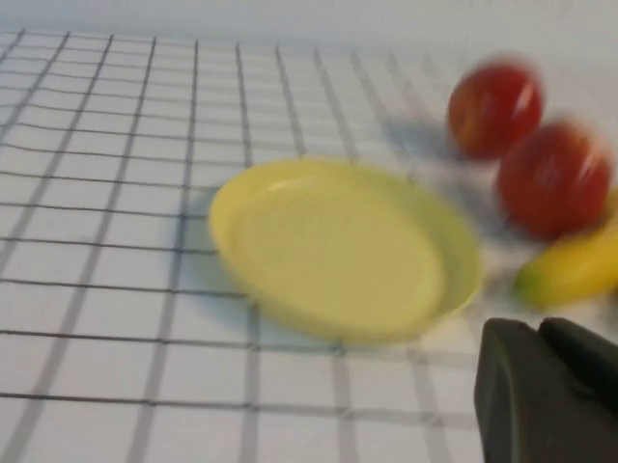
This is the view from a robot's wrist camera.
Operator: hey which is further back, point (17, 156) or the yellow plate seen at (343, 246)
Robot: point (17, 156)
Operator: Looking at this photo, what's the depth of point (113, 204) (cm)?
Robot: 40.6 cm
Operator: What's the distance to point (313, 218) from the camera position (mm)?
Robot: 399 mm
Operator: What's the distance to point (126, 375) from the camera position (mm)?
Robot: 285 mm
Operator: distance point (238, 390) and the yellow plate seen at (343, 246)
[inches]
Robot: 5.1 in
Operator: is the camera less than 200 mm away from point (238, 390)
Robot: no
